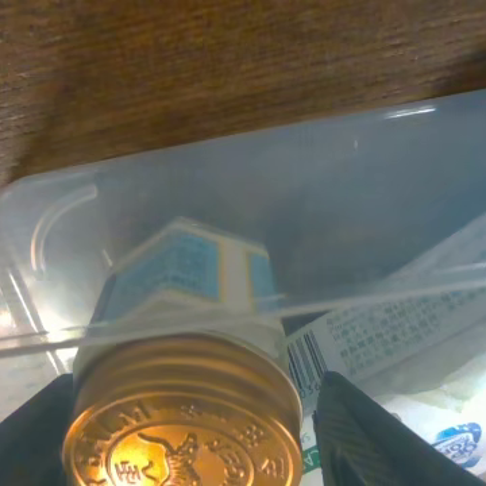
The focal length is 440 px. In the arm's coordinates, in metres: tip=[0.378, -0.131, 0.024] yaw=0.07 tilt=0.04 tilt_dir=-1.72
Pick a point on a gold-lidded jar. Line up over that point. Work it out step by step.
Gold-lidded jar: at (189, 409)
Spot straight below the gripper: (202, 308)
Error right in the image: about 0.000 m
Error up in the image: about 0.022 m (as if seen from straight overhead; perspective puts the point's pixel below the landing spot)
Image right, in the arm's axes = (cos(yaw), sin(yaw)) = (cos(0.07), sin(0.07)) = (0.998, 0.070)
Image up, in the arm's axes = (-sin(yaw), cos(yaw)) = (-0.070, 0.998)
Move = error right * image right + error up * image up = 0.000 * (0.998, 0.070) + 0.022 * (-0.070, 0.998) = (-0.002, 0.022) m
Target = tip + move = (0.378, -0.131) + (-0.002, 0.022) = (0.376, -0.109) m
Length of the move = sqrt((-0.002)^2 + 0.022^2) = 0.022 m
Already lined up (within 0.02 m)? 0.022 >= 0.02, so no
